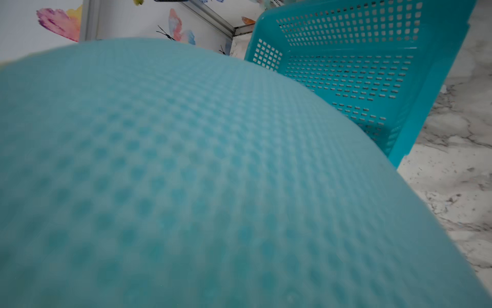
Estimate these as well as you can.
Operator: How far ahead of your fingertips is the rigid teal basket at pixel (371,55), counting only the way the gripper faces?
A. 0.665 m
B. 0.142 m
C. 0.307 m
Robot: C
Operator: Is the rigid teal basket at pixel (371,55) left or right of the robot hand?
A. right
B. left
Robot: A
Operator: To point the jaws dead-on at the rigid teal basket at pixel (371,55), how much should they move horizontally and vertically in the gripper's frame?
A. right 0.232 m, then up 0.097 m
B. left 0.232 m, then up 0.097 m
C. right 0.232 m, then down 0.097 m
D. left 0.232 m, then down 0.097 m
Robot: A
